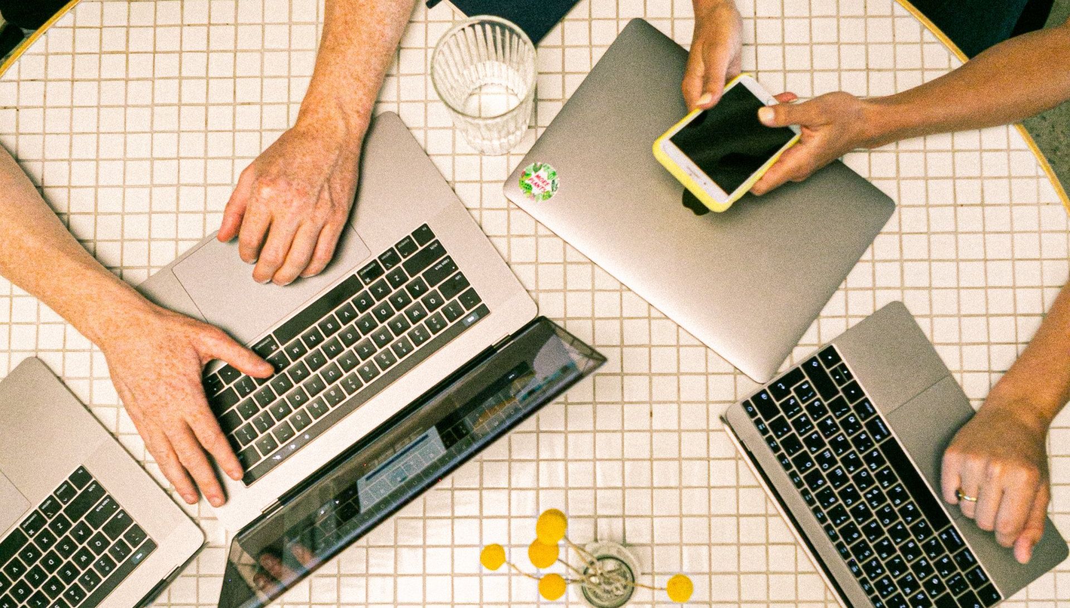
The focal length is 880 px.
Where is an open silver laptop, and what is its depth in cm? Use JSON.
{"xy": [348, 320], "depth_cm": 70.0}
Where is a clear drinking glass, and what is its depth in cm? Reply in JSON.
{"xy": [486, 81], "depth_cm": 73.3}
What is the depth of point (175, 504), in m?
0.704
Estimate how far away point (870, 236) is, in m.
0.718
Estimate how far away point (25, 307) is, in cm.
73.6
